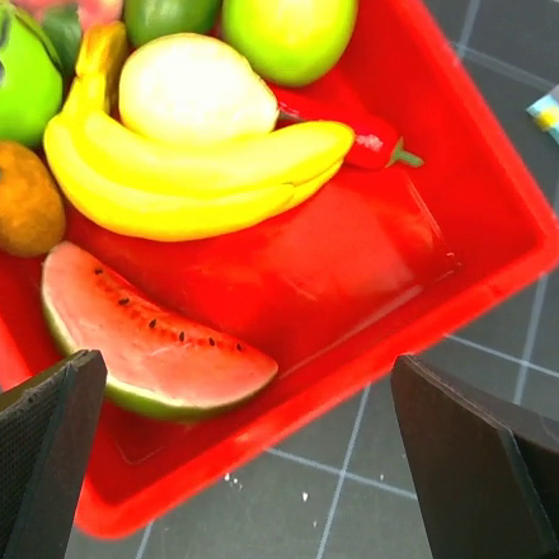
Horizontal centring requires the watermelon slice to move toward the right.
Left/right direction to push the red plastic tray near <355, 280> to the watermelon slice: left.
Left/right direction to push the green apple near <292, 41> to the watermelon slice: left.
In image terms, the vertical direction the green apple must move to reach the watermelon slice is down.
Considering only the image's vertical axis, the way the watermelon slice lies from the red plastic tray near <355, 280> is down.
